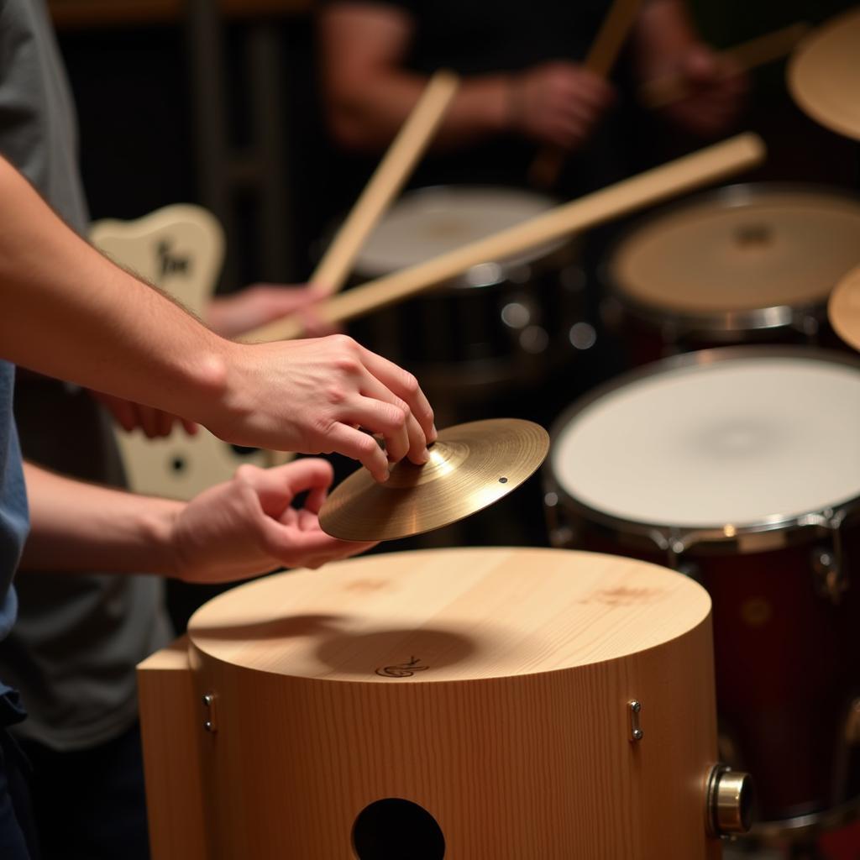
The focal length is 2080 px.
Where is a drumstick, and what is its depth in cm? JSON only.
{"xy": [537, 232], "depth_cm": 148.3}
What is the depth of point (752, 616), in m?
1.379
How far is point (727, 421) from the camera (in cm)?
146.1
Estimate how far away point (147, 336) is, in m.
1.060
